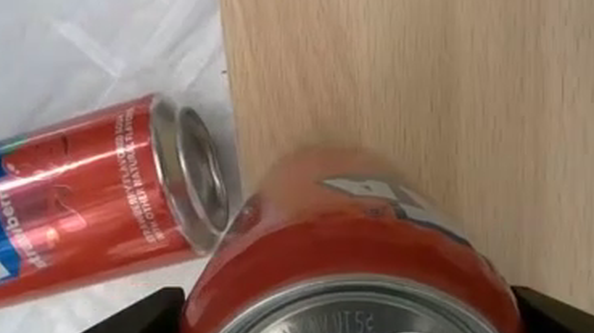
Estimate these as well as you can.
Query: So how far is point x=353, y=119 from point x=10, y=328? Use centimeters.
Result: approx. 20.4cm
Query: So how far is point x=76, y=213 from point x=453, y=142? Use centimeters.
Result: approx. 13.5cm
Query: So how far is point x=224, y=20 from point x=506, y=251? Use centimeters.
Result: approx. 13.4cm
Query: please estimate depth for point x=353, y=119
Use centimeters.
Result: approx. 19.1cm
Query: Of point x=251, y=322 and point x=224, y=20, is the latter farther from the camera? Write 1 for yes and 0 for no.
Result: 1
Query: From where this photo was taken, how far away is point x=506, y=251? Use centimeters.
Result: approx. 19.6cm
